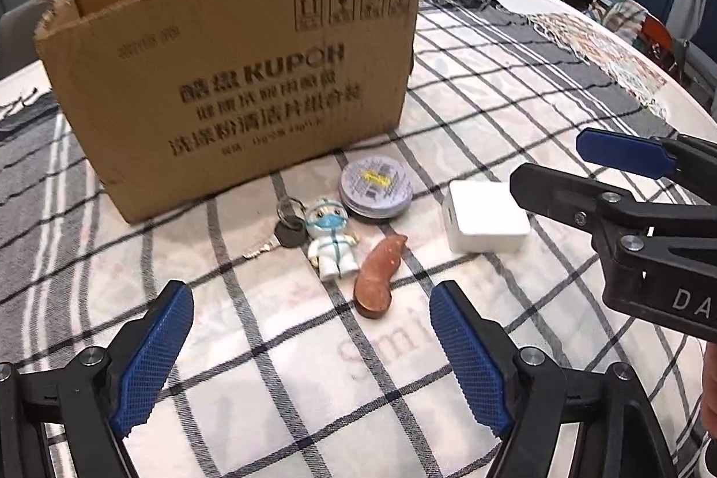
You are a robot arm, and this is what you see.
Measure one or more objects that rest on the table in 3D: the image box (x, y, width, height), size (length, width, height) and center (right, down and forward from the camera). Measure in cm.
1. white figurine keychain: [304, 198, 56, 84], [4.3, 2.8, 2.5], [-1.6, 0.2, 21.2] cm

